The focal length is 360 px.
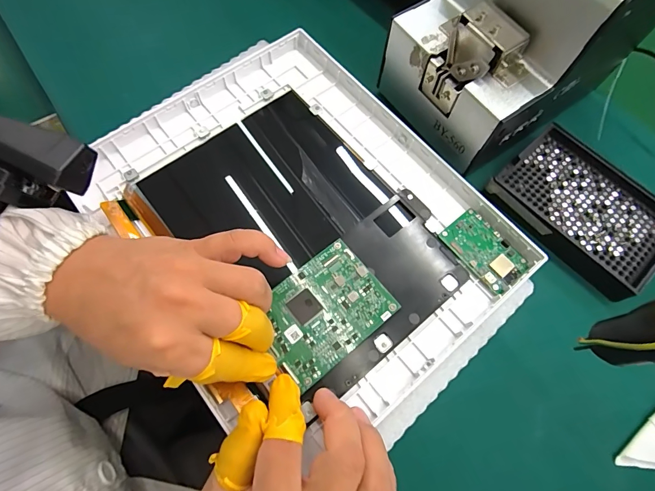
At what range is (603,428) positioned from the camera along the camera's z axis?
0.841 ft

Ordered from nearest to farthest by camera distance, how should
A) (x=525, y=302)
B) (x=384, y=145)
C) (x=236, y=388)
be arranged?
(x=236, y=388)
(x=525, y=302)
(x=384, y=145)

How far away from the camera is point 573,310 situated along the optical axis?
0.919 feet

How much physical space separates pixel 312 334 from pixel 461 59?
22.8 cm

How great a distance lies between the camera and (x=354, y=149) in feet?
1.052

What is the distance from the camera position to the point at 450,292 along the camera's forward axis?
0.896 feet

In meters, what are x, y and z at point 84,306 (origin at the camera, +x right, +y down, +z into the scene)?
(-0.130, 0.033, 0.194)

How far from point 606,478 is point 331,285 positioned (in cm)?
23.2

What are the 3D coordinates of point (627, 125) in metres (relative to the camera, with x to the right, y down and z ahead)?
(0.295, -0.118, 0.355)

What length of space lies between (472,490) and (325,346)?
0.138 m

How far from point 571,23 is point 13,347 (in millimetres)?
601

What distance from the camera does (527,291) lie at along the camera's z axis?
285 millimetres

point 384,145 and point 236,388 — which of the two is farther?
point 384,145

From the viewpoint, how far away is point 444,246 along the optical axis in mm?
286

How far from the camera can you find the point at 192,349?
187 millimetres

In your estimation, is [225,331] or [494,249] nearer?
[225,331]

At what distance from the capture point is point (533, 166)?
31.9 centimetres

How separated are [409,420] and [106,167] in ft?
1.052

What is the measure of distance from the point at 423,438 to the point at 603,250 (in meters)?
0.208

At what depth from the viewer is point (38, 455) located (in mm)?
250

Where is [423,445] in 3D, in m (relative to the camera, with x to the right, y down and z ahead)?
(0.067, 0.140, 0.253)

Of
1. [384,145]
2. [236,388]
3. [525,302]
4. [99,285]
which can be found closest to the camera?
[99,285]

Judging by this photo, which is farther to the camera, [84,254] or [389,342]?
[389,342]
